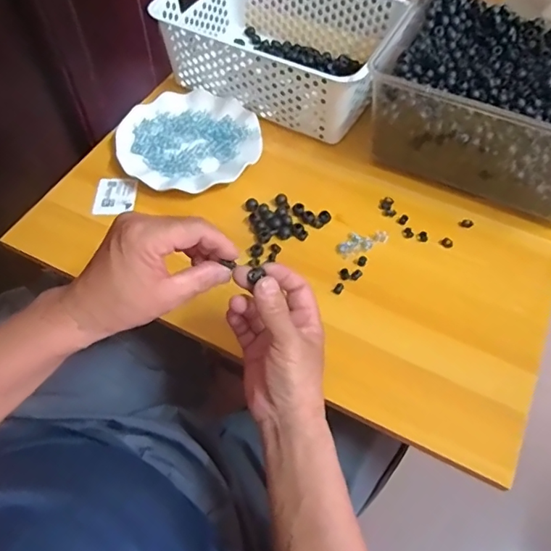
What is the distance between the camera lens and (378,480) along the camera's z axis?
1.844ft

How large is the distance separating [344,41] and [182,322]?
505mm

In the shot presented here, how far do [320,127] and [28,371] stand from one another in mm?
465

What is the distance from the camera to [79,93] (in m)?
1.04

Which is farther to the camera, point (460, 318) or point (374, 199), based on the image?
point (374, 199)

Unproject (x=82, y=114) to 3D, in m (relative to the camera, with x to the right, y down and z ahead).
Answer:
(-0.416, -0.347, 1.073)

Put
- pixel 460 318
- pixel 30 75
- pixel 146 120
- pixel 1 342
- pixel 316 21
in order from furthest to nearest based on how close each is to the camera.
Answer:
1. pixel 30 75
2. pixel 316 21
3. pixel 146 120
4. pixel 460 318
5. pixel 1 342

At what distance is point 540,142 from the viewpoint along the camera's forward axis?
58.7 cm

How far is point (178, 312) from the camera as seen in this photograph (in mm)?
509

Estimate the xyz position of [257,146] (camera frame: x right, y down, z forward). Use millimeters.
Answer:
(-23, -166, 641)

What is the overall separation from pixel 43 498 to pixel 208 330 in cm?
21.3

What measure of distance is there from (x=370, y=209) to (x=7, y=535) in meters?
0.48

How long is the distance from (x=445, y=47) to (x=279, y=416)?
0.54m

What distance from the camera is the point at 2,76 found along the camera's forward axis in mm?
924

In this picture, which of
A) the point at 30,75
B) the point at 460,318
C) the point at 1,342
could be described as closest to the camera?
the point at 1,342

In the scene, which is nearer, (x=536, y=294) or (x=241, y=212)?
(x=536, y=294)

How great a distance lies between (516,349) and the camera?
0.49 meters

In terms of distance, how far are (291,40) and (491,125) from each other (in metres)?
0.37

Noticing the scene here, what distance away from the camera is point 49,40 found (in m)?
0.94

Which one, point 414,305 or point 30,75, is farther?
point 30,75

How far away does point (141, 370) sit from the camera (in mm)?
609

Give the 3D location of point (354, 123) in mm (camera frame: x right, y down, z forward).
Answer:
(110, -211, 692)

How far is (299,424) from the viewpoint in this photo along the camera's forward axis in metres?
0.39
